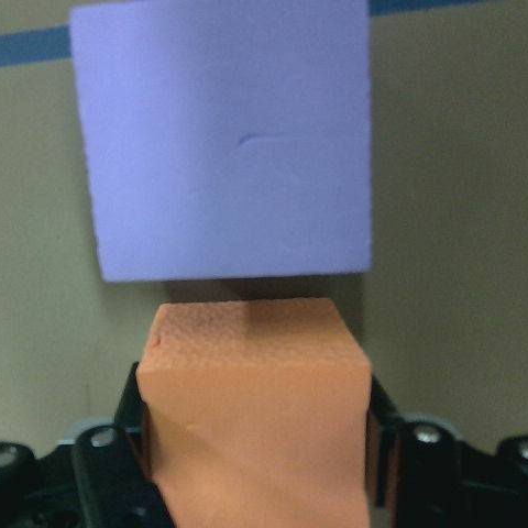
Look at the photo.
What tool-frame translation puts the tip on the purple block at (224,109)? Give it in centimeters. No need to be exact.
left: 1 centimetre, then up: 8 centimetres, then back: 4 centimetres
Depth estimate for the orange block at (254,387), please. Give it in centimeters. No need to be exact.
13 centimetres
